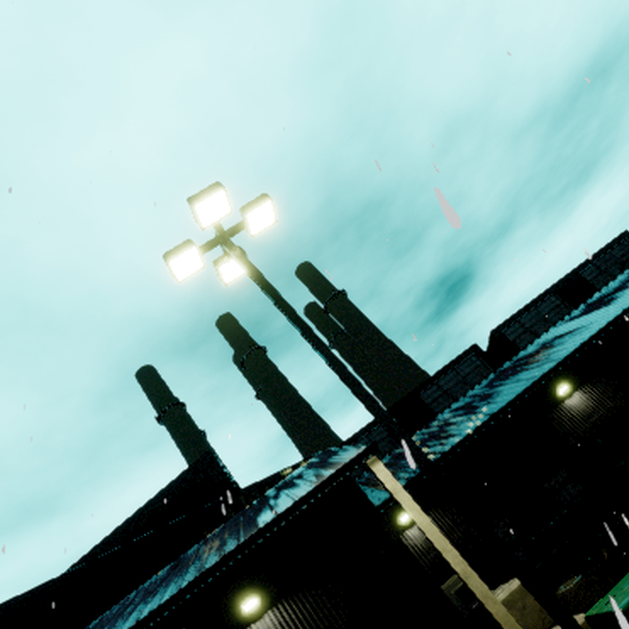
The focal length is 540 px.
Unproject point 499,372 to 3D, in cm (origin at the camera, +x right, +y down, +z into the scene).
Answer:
(832, 269, 2460)

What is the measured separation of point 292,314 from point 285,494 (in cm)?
584

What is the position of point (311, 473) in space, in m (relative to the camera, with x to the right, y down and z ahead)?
(-0.09, 4.16, 13.77)

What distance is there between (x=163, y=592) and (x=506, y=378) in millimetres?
15724

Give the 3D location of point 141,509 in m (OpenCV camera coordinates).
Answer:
(-5.83, 6.61, 17.72)

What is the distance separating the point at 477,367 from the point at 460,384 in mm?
1384

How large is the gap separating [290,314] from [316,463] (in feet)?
23.1

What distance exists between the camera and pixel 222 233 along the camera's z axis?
1077cm

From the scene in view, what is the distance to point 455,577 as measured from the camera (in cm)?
2074

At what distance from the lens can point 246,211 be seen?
1079cm

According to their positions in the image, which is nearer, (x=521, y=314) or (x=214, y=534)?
(x=214, y=534)

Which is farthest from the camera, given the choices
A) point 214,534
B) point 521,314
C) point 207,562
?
point 521,314

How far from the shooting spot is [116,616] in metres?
13.1

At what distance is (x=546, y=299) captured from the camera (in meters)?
30.9

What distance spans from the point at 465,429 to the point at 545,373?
3.25 metres

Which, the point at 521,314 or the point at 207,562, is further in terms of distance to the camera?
the point at 521,314

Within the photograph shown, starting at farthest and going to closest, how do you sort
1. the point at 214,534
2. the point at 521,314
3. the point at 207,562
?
the point at 521,314, the point at 214,534, the point at 207,562

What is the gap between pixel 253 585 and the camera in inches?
618

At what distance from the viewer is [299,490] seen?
12241 millimetres

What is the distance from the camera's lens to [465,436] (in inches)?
687

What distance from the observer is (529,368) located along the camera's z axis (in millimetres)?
20854

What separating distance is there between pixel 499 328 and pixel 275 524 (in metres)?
22.4
